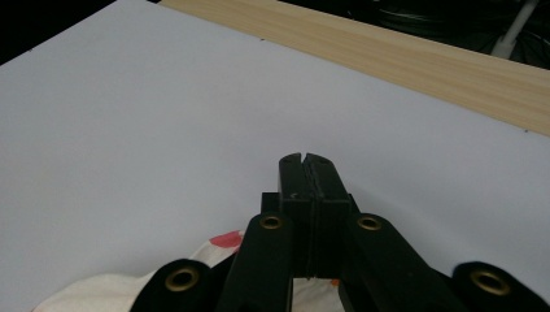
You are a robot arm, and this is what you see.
How far into the scene is the surface at column 121, row 164, counting from the camera? (in centimetres) Just the number.
Answer: 18.3
Which is nearer to us in this shot, the surface at column 493, row 95 or the surface at column 542, row 190?
Answer: surface at column 542, row 190
Find the distance between the surface at column 36, row 157 and the surface at column 199, row 168. (in centimetres) Just the number.
Answer: 12.0
Tell me how far into the scene the surface at column 36, row 157 sits, measured from the camera. (in centimetres) Just the number.
Answer: 19.4
Which is at a greater distance from the camera, the surface at column 199, row 168 or the surface at column 475, row 35?
Answer: surface at column 475, row 35
depth of the surface at column 212, row 170
(in centimetres) Just the number.
Answer: 17.2
Give an estimate of the distance between the surface at column 475, row 35 and the surface at column 121, row 164. (in centimetres) Just the number.
Answer: 155.8
